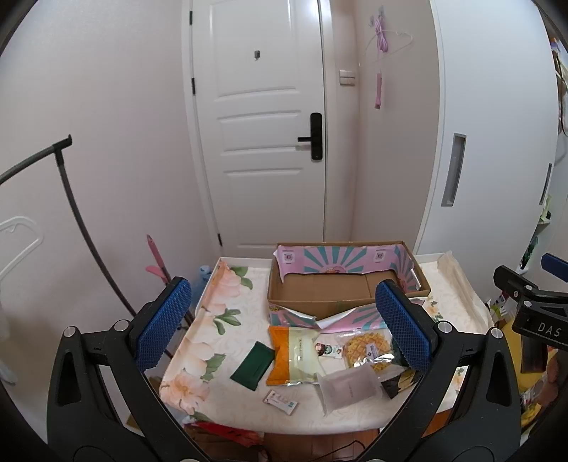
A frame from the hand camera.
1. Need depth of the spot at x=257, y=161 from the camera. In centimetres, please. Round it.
About 127 cm.
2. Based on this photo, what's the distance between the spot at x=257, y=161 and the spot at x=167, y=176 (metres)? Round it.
About 0.53 m.
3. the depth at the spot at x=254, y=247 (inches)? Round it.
About 63 in.
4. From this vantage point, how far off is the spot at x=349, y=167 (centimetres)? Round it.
About 125 cm.
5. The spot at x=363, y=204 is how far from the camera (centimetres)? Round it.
About 113 cm.
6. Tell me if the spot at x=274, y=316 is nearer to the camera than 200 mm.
No.
